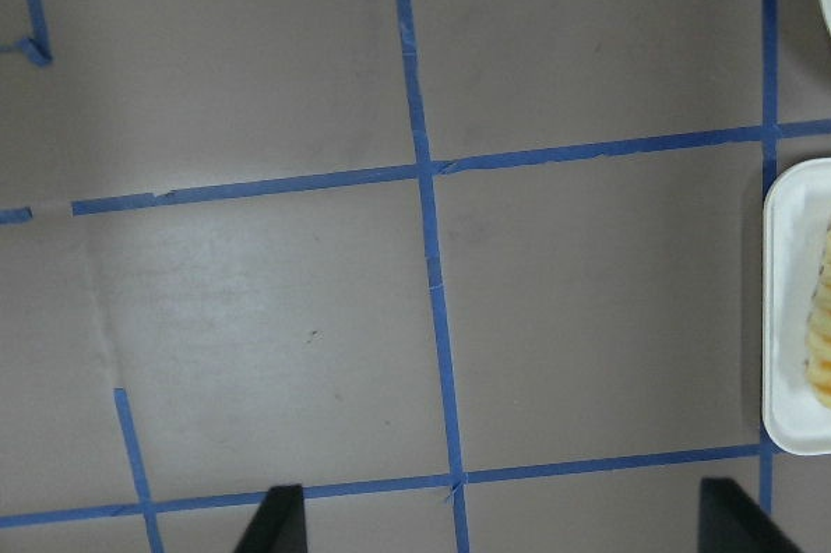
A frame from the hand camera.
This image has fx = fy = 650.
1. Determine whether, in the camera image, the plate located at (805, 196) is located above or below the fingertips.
Above.
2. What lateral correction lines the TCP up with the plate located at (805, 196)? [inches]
9.2 in to the right.
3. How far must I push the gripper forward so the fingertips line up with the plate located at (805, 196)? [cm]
Approximately 30.0 cm.
